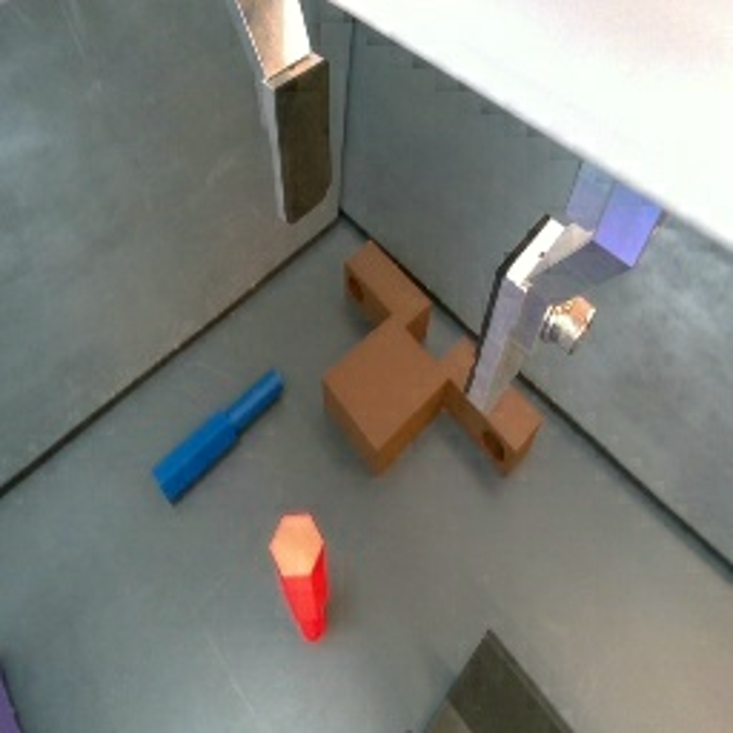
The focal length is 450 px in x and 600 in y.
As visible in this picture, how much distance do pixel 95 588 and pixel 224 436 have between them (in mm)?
105

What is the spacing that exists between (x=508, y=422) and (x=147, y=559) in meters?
0.249

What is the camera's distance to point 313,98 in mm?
160

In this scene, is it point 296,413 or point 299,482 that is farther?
point 296,413

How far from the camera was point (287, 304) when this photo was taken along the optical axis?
0.393m

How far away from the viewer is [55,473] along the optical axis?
1.042ft

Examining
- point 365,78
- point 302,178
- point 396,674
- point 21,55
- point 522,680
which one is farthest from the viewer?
point 365,78

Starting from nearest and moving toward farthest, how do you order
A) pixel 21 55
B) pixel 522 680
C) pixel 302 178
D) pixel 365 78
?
pixel 302 178 < pixel 522 680 < pixel 21 55 < pixel 365 78

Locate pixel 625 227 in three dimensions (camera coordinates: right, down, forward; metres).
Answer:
(0.053, -0.021, 0.087)

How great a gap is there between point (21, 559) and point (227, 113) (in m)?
0.290

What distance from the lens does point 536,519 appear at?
0.305 m

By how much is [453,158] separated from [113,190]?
0.271 meters

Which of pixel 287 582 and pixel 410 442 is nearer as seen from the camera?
pixel 287 582

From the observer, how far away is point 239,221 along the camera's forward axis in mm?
384

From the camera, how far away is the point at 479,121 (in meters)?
0.369

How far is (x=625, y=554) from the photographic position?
0.294 metres

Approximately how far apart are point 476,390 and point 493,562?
0.184m

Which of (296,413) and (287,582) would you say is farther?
(296,413)

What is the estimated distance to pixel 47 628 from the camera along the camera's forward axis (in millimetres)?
270

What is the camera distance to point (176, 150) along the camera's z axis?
1.161 feet

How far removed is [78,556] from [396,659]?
0.210m

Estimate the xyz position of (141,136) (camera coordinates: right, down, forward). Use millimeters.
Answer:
(-165, -134, 340)

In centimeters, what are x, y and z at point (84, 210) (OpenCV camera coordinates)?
(-19.9, -8.7, 32.3)
